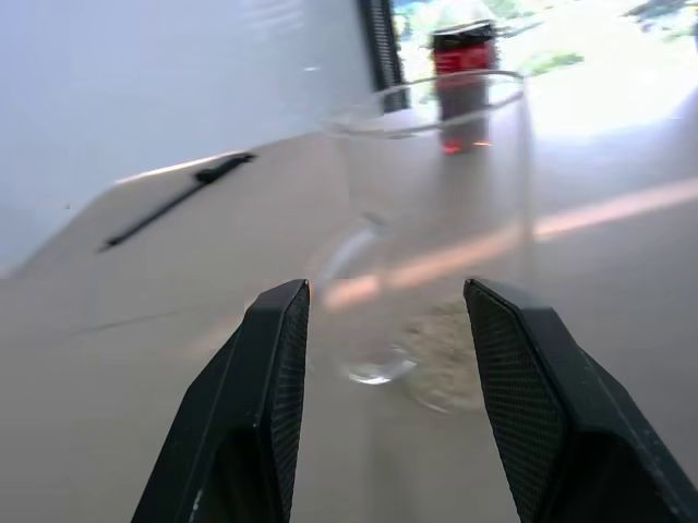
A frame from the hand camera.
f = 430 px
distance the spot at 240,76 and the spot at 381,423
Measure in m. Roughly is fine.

0.79 m

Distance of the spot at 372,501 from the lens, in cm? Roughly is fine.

13 cm

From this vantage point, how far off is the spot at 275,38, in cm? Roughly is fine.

80 cm

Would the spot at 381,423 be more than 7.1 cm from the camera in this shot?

Yep

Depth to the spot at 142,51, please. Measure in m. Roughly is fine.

0.80 m

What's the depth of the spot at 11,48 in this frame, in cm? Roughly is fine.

79 cm

